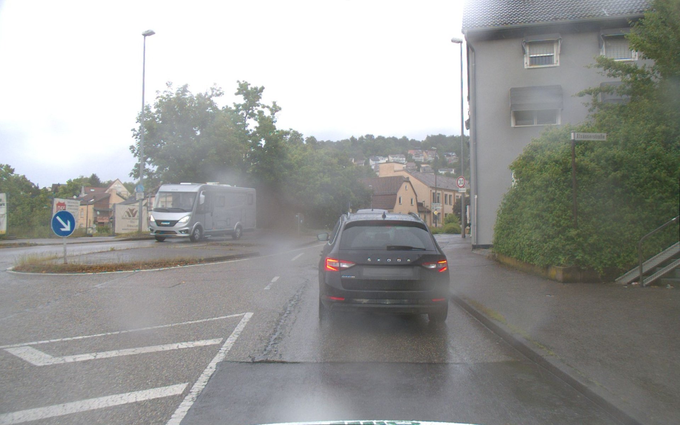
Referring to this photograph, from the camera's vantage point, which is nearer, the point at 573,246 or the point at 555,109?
the point at 573,246

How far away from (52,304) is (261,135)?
116ft

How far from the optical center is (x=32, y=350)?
597cm

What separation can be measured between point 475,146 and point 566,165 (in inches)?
344

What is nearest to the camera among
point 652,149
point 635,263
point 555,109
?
point 635,263

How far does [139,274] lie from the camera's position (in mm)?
13040

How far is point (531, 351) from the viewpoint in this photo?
6.13m

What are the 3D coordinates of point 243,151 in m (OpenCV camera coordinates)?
(-6.13, -3.31, 34.46)

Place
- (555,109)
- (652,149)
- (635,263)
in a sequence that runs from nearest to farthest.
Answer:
1. (635,263)
2. (652,149)
3. (555,109)

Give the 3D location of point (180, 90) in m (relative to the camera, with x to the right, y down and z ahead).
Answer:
(-8.92, -6.14, 30.96)

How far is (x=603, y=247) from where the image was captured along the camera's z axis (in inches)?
452

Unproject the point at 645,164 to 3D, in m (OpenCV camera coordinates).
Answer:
(6.43, -0.90, 12.27)

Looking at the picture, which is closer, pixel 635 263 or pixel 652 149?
pixel 635 263

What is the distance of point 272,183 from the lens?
44.2 metres

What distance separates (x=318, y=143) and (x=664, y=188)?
5661 cm

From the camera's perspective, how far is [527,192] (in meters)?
13.8

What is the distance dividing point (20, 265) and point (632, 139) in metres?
13.8

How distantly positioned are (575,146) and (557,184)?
2.76 feet

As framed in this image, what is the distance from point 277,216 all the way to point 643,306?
1448 inches

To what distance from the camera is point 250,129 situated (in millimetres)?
41194

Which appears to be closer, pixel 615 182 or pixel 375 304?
pixel 375 304

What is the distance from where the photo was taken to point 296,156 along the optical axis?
48983 mm

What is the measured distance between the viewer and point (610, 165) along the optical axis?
11987 mm
